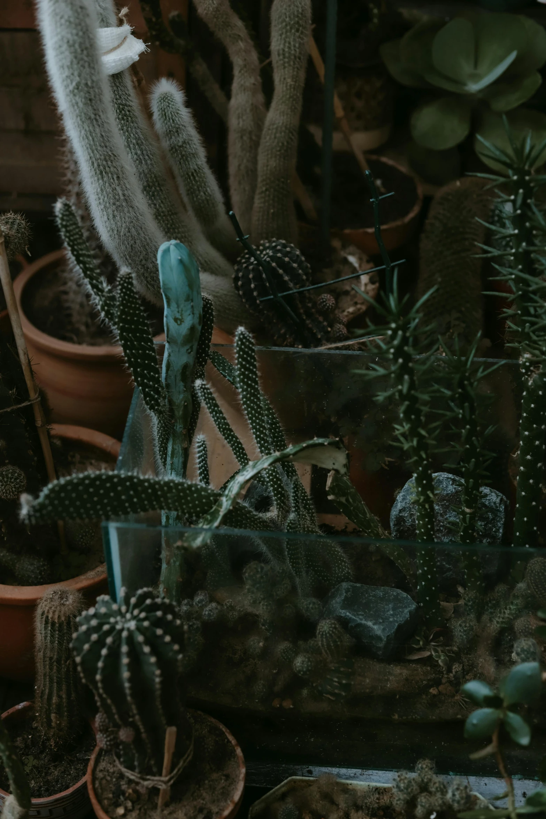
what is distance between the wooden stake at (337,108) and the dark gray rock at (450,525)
around 59.2 cm
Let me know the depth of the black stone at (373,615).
around 92.1 cm
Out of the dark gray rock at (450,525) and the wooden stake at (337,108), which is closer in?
the dark gray rock
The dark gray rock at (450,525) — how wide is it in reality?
around 10.6 cm
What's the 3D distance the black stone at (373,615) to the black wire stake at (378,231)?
around 38.5 cm
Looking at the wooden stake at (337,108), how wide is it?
around 1.2 cm
